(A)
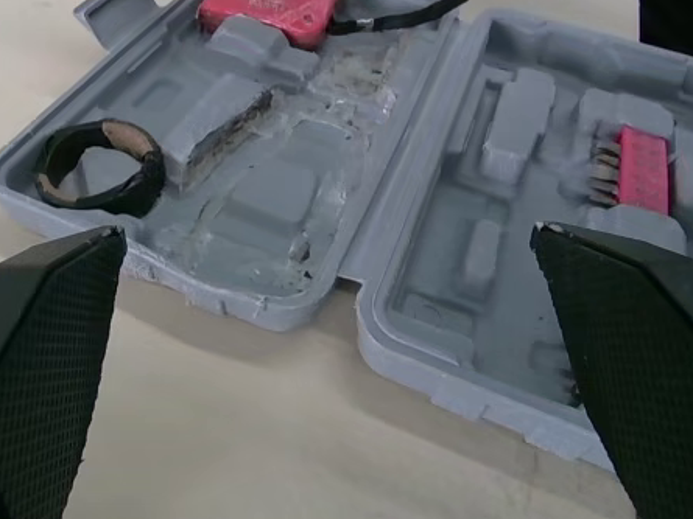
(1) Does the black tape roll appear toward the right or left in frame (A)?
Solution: Left.
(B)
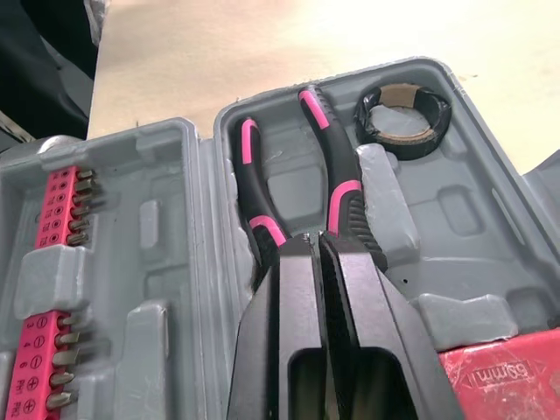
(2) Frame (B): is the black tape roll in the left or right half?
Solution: Right.
